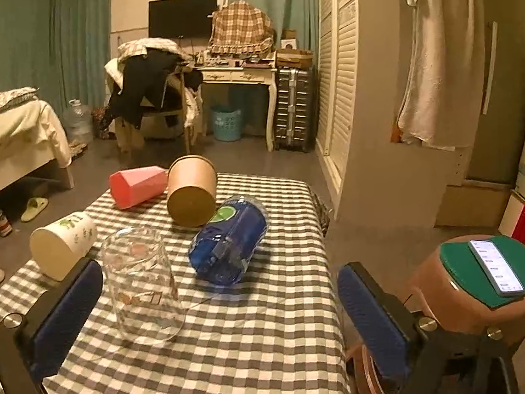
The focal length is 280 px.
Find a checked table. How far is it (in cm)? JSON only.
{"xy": [245, 377], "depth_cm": 19.7}
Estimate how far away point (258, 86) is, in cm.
251.9
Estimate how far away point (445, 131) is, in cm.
101.6
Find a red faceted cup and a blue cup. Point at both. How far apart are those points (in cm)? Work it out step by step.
Red faceted cup: at (138, 186), depth ≈ 46.0 cm
Blue cup: at (228, 241), depth ≈ 29.0 cm
Offset in the image plane ≈ 15.6 cm
Depth offset = 46.0 − 29.0 = 17.0 cm
Distance = √(offset in the image plane² + depth offset²) = √(15.6² + 17.0²) = 23.1 cm
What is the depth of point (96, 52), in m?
2.980
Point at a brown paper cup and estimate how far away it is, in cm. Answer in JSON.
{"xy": [192, 191], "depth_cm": 40.3}
